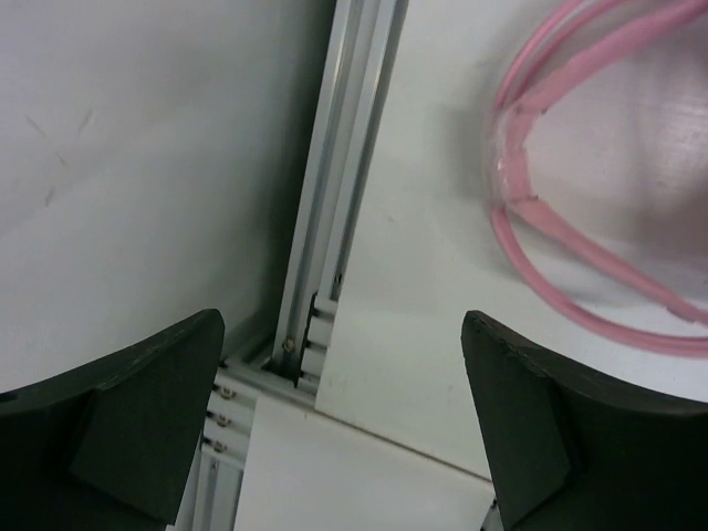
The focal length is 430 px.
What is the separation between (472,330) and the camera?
13.5cm

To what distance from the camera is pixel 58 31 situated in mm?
186

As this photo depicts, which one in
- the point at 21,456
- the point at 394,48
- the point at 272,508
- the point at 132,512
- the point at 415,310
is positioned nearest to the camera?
the point at 21,456

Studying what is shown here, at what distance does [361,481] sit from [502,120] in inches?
11.39

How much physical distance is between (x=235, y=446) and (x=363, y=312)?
0.615 ft

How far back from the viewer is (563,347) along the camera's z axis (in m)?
0.273

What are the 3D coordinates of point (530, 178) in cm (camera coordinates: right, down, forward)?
(10.1, -5.4, 25.1)

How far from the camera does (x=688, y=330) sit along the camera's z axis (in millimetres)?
248

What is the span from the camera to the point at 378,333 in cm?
31.2

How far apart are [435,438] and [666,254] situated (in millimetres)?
195

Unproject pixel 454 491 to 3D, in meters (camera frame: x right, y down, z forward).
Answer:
(0.074, 0.167, 0.325)

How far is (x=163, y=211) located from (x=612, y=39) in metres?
0.270

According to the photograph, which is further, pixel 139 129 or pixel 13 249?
pixel 139 129

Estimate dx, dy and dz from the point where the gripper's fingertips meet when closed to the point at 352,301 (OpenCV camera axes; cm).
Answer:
(0.2, 0.5, 16.1)

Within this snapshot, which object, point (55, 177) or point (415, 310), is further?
point (415, 310)

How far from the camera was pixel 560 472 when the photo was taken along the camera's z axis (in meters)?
0.078

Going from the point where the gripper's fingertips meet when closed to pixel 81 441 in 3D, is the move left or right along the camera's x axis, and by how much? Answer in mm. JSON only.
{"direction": "left", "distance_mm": 43}

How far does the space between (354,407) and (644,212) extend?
9.23 inches

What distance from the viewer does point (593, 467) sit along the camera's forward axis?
0.218ft

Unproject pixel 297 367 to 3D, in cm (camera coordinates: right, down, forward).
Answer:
(-5.1, 8.2, 37.0)

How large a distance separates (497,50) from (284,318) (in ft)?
0.827

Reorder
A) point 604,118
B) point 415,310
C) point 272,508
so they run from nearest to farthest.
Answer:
point 604,118
point 415,310
point 272,508

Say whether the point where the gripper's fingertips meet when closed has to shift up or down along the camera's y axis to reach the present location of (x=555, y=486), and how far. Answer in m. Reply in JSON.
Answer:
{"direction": "down", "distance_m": 0.024}

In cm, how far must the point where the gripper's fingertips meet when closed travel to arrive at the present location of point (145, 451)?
7.1

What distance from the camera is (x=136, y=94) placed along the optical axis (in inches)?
9.00

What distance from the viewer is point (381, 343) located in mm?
313

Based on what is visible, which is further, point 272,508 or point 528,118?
point 272,508
